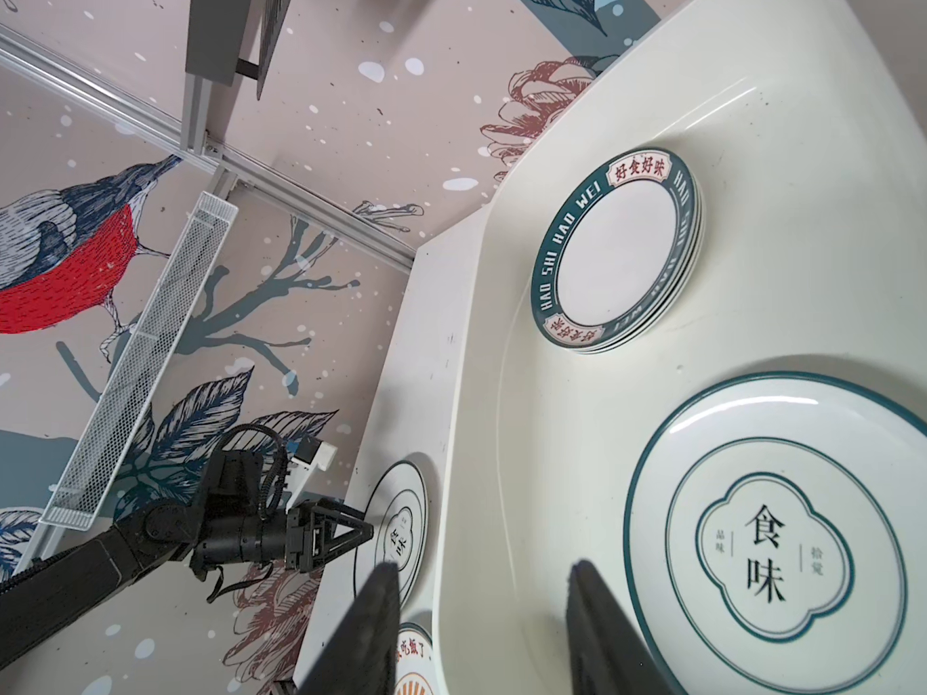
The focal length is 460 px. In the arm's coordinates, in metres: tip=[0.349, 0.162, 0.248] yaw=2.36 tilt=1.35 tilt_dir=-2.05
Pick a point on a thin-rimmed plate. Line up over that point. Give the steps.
Thin-rimmed plate: at (834, 603)
Where the gripper would land: (879, 669)
Error right in the picture ≈ -0.007 m
Error up in the picture ≈ 0.025 m
Picture right, in the arm's axes = (cos(yaw), sin(yaw)) = (cos(2.36), sin(2.36)) = (-0.710, 0.704)
Picture up, in the arm's axes = (-sin(yaw), cos(yaw)) = (-0.704, -0.710)
Move = error right × picture right + error up × picture up = -0.007 × (-0.710, 0.704) + 0.025 × (-0.704, -0.710) = (-0.013, -0.023) m
New position = tip + move = (0.349, 0.162) + (-0.013, -0.023) = (0.336, 0.139) m
Distance to move = √((-0.013)² + (-0.023)²) = 0.026 m
Lined up already (within 0.02 m)? 0.026 ≥ 0.02, so no
